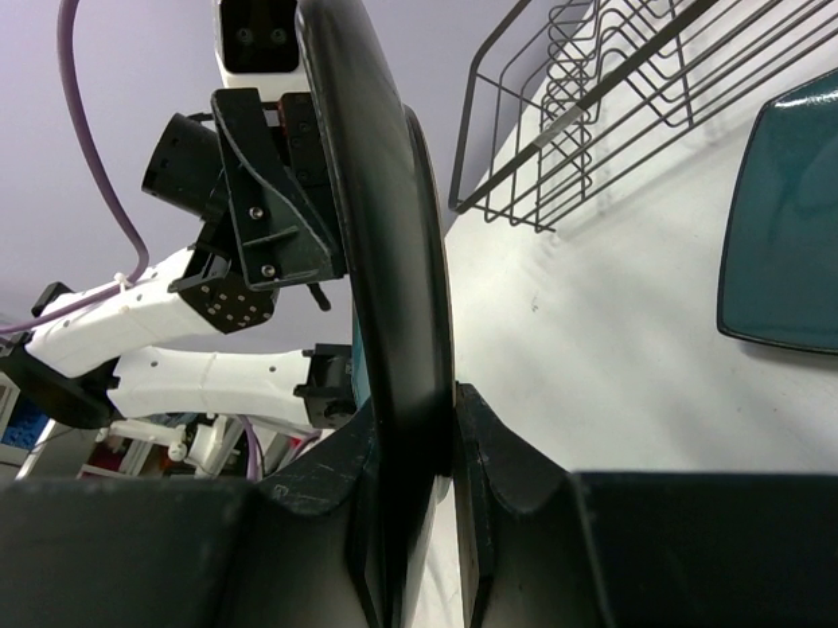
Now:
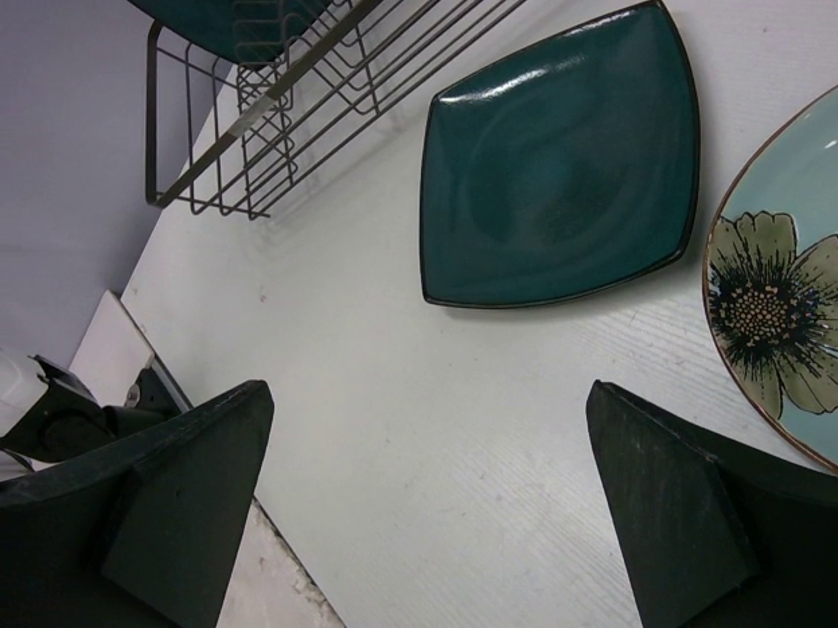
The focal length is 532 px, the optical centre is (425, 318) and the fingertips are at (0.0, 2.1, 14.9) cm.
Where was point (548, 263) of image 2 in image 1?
out of view
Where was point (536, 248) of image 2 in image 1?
out of view
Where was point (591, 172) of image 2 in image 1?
out of view
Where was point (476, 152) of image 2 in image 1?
[814, 166]
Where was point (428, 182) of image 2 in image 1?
[743, 199]
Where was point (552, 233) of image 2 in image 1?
out of view
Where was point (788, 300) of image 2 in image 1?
out of view
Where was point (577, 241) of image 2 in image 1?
out of view
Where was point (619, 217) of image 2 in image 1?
out of view
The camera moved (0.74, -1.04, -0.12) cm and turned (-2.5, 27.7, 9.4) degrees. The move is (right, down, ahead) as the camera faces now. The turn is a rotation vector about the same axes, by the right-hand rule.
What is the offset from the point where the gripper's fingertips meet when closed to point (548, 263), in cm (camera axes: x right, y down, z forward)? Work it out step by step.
Same point in image 1: out of view, so can't triangulate
Estimated depth ≈ 31.6 cm
Right of the camera = (x - centre x) * depth / focal length = (548 - 425) * 31.6 / 532 = 7.3 cm
Down from the camera = (y - centre y) * depth / focal length = (263 - 318) * 31.6 / 532 = -3.3 cm
Offset = (right, down, depth) - fingertips = (7.3, -3.3, 31.6) - (0.0, 2.1, 14.9) = (7.3, -5.4, 16.7) cm
Is that point where the fingertips would close? no
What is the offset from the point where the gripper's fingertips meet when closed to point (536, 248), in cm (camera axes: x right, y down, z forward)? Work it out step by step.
Same point in image 1: out of view, so can't triangulate
Estimated depth ≈ 32.5 cm
Right of the camera = (x - centre x) * depth / focal length = (536 - 425) * 32.5 / 532 = 6.8 cm
Down from the camera = (y - centre y) * depth / focal length = (248 - 318) * 32.5 / 532 = -4.3 cm
Offset = (right, down, depth) - fingertips = (6.8, -4.3, 32.5) - (0.0, 2.1, 14.9) = (6.8, -6.4, 17.6) cm
Is that point where the fingertips would close? no
